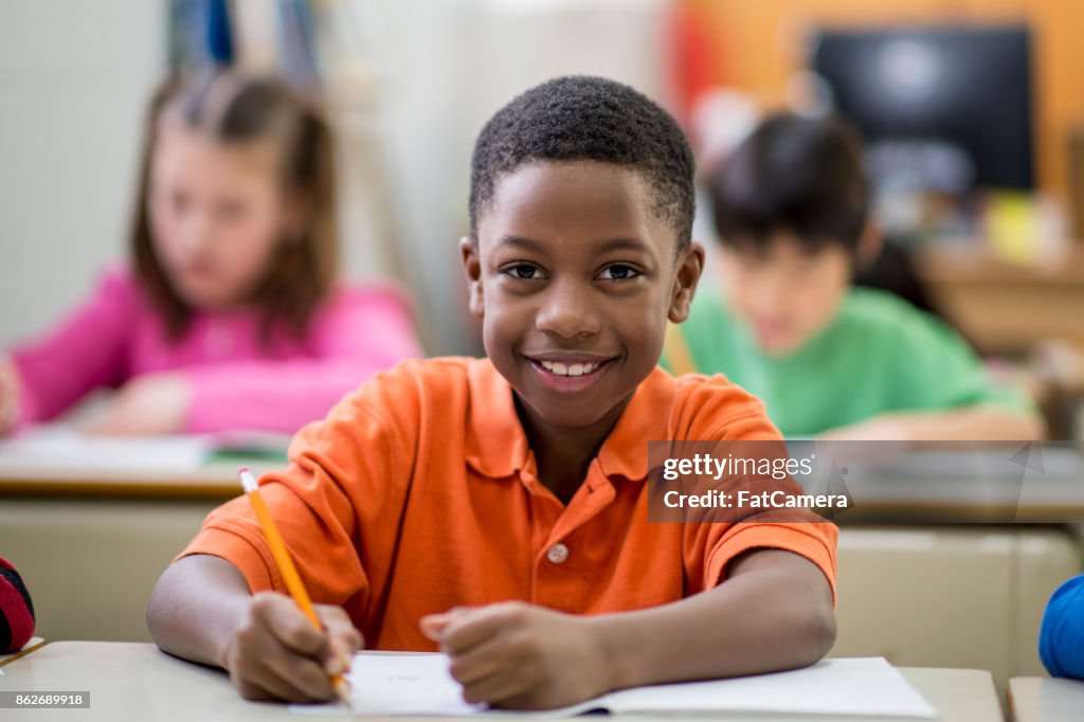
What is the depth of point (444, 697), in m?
1.395
